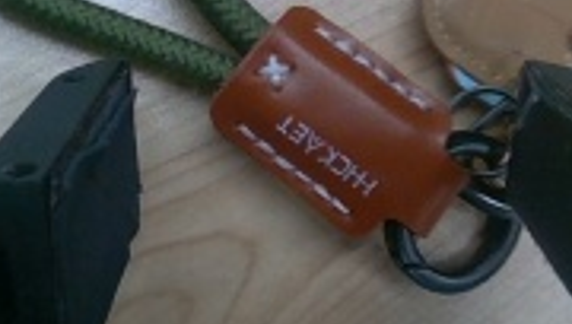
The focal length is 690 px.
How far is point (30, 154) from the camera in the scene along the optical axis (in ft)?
0.243

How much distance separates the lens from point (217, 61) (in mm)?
111

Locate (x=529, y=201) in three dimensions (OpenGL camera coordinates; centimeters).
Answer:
(3.5, -0.6, -9.9)

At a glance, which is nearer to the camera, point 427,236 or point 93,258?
point 93,258

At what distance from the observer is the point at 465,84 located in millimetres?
121

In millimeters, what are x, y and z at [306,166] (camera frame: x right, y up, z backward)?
(3, -1, -109)

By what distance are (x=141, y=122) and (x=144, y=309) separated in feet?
0.100

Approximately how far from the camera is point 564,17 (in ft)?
0.409

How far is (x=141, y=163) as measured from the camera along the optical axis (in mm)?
114

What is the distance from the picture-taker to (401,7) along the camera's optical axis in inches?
4.84

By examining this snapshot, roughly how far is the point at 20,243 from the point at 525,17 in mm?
94

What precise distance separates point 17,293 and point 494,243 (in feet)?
0.265

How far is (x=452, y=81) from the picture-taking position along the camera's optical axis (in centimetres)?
12.4

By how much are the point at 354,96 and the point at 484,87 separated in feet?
0.092

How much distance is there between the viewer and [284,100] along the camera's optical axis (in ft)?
0.350

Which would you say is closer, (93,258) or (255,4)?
(93,258)

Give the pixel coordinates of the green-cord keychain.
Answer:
[332, 135]
